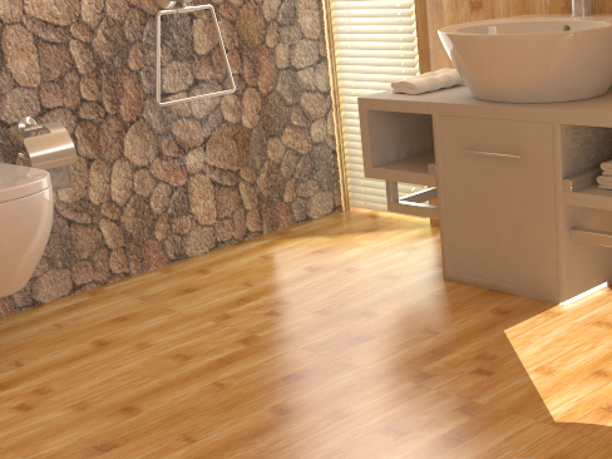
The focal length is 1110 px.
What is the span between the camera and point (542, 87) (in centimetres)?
314

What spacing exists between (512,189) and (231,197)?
1.28 metres

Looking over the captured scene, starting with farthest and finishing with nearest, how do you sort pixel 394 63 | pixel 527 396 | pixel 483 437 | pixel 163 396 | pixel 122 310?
pixel 394 63
pixel 122 310
pixel 163 396
pixel 527 396
pixel 483 437

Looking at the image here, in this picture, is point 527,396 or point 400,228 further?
point 400,228

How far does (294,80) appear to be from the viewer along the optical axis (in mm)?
4299

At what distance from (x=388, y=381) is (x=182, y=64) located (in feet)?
5.39

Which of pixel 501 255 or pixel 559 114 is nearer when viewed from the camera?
pixel 559 114

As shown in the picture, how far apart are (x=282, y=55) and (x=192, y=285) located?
39.6 inches

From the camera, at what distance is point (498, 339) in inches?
118

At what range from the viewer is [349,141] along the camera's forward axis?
4.46 metres

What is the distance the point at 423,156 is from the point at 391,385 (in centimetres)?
121

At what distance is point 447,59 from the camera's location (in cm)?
398

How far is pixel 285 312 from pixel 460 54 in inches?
36.7

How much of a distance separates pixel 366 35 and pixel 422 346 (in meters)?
1.67

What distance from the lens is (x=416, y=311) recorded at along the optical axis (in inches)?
129

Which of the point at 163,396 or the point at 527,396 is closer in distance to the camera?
the point at 527,396

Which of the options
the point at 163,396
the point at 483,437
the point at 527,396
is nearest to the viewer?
the point at 483,437

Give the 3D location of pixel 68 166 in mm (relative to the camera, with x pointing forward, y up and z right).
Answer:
(3556, 195, -740)

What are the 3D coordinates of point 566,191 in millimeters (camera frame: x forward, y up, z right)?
(3091, 108, 730)

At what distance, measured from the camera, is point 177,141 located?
3.98m

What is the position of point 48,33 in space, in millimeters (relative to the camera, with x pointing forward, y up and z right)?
(3618, 615, -809)

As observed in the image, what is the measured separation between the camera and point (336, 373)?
288 centimetres

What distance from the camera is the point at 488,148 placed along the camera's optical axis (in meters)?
3.27
